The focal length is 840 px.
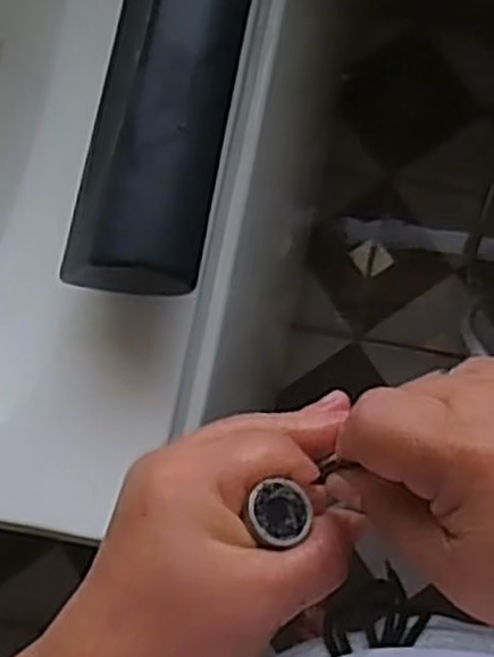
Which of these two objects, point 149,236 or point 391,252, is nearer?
point 149,236

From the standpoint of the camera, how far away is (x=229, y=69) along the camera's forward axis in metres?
0.599

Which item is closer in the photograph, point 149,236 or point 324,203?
point 149,236

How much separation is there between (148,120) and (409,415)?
1.281 ft

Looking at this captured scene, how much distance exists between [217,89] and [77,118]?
181 mm

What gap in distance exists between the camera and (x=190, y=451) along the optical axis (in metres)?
0.255

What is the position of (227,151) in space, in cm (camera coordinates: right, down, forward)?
(-1.4, -14.4, 70.2)

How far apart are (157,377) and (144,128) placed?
0.187 meters

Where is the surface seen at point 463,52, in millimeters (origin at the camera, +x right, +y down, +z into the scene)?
(297, -375, 1147)

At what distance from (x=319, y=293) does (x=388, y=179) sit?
0.685 feet

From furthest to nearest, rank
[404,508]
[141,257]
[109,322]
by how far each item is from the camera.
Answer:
[109,322] → [141,257] → [404,508]

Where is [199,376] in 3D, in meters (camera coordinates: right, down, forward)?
(-0.038, 0.039, 0.681)

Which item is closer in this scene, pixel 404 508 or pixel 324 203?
pixel 404 508

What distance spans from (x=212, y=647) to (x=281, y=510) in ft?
0.144

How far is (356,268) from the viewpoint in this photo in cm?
116.6

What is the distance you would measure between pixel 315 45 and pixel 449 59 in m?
0.257

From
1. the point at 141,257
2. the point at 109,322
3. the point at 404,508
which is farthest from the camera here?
the point at 109,322

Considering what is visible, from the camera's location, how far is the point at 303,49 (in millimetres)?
953

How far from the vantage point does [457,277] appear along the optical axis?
1117 millimetres

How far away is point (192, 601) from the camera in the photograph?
0.232 metres

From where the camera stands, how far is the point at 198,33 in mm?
577

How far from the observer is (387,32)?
1.137 m

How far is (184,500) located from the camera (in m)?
0.244
